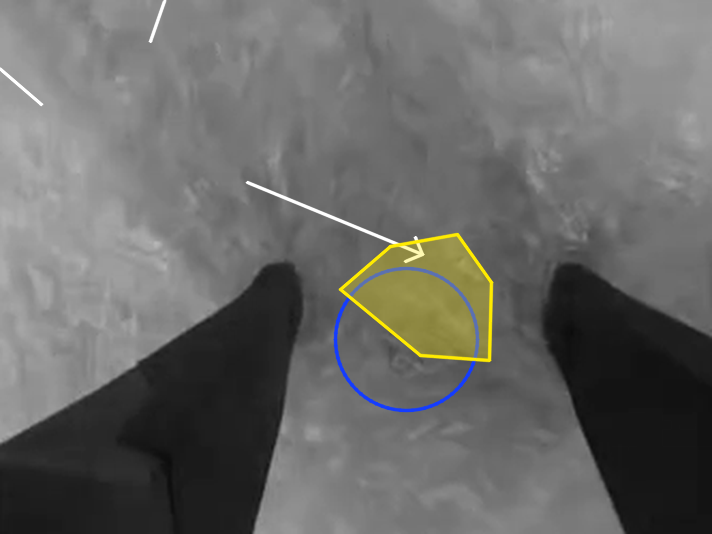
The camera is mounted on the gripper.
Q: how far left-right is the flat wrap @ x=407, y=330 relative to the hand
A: My estimate is 3 millimeters left.
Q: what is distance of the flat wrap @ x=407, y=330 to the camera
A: Around 100 millimeters.
